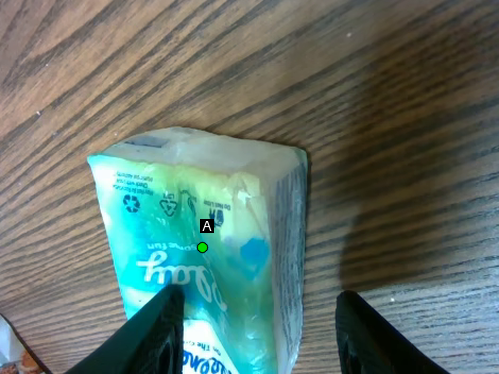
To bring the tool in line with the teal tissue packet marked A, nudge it left.
